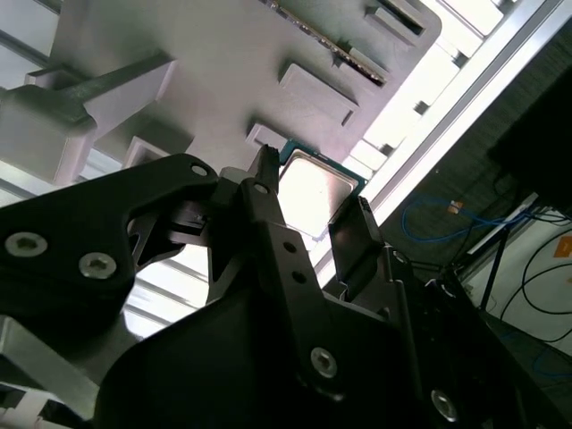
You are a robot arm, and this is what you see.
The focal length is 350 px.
Q: I want to know how far the cpu at 313,183 is from the camera. In inches, please.
A: 5.7
Q: how far away is the grey moulded tray at 224,63 from the camera in this shot
In inches, please.
A: 9.5
Q: Compare the depth of the spot at 400,210 and the spot at 63,262; which is closer to the camera?
A: spot at 63,262
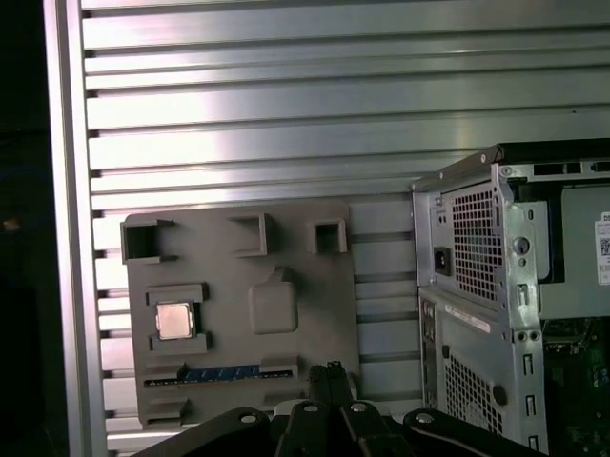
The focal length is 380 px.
Q: I want to know how far the grey moulded tray at 296,248 is from the camera. In inches, please.
A: 14.6
Q: how far away is the cpu at 173,321 from the camera in this shot
In inches, please.
A: 13.9
Q: Compare the depth of the spot at 169,320 and the spot at 593,304; which is closer to the camera?
A: spot at 593,304
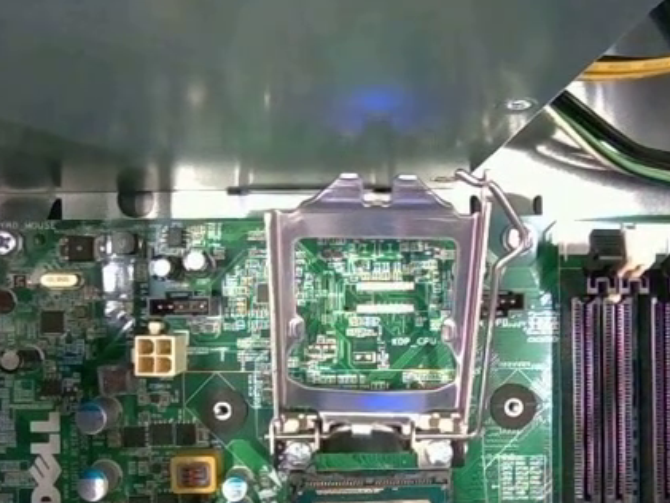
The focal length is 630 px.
Q: I want to know how far the green motherboard at 37,384 is from the camera. In inches, please.
A: 6.3
Q: how far away is the spot at 333,330 from the camera in this shot
In inches, please.
A: 6.4
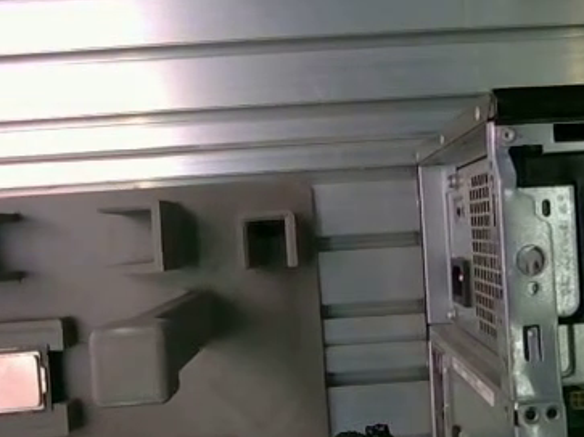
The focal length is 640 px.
Q: I want to know how far the spot at 338,47 is from the camera. In inches, please.
A: 15.0
Q: how far away is the spot at 129,76 from the camera in this shot
In inches, please.
A: 15.2
